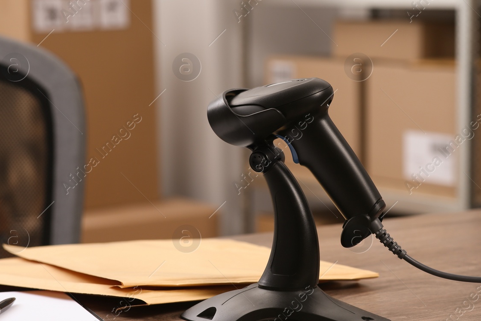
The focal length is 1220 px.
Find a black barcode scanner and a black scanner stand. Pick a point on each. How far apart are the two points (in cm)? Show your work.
Black barcode scanner: pixel (304, 143), depth ≈ 95.3 cm
Black scanner stand: pixel (285, 270), depth ≈ 97.5 cm
Difference across the image ≈ 10.2 cm
Depth difference = 97.5 − 95.3 = 2.2 cm
Distance = √(difference across the image² + depth difference²) = √(10.2² + 2.2²) = 10.4 cm
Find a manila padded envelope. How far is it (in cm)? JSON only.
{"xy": [171, 262], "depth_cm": 110.3}
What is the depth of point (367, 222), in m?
0.97
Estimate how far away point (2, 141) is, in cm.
141.1
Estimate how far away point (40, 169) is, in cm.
140.8
